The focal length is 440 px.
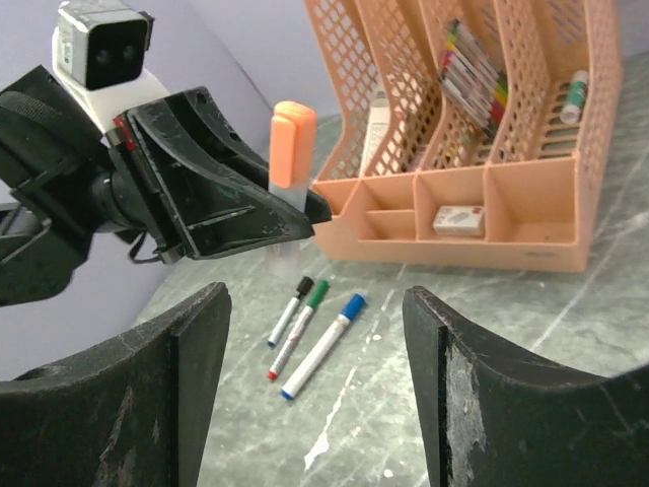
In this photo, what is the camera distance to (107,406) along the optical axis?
72mm

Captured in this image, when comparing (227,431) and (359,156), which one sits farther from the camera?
(359,156)

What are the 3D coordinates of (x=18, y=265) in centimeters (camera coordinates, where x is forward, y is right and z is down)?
(30.9, -21.4, 1.5)

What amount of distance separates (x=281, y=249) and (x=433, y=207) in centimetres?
27.5

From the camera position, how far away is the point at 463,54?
0.533m

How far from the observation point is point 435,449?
106 millimetres

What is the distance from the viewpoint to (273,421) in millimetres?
488

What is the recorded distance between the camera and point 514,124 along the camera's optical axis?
490mm

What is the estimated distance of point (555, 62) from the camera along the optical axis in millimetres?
568

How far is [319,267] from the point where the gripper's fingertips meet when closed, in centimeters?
46.8

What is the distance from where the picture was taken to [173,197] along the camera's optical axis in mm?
267

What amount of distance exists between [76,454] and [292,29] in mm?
864

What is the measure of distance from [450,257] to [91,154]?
13.98 inches

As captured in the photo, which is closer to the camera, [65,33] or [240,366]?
[65,33]

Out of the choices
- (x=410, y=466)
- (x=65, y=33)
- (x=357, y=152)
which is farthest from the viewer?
(x=357, y=152)

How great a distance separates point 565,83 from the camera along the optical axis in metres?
0.578

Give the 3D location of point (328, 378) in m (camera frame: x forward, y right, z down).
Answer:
(0.486, 0.004, 0.149)

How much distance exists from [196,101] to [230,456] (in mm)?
388

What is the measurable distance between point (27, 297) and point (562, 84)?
644 mm

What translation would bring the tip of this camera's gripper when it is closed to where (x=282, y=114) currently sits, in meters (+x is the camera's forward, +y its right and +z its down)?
(0.082, -0.019, -0.086)

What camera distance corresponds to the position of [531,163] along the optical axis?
40.6 cm

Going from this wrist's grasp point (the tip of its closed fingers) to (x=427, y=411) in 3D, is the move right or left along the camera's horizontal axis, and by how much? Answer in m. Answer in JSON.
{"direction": "right", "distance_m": 0.029}

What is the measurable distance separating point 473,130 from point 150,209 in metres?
0.462

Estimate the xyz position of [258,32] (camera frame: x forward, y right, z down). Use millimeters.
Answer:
(861, -130, -413)

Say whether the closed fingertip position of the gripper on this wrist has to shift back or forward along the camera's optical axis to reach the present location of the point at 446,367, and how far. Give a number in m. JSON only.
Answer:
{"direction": "back", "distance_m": 0.056}

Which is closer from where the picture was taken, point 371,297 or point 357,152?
point 371,297

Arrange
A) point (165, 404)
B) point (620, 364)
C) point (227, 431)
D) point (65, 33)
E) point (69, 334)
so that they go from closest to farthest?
1. point (165, 404)
2. point (65, 33)
3. point (620, 364)
4. point (227, 431)
5. point (69, 334)
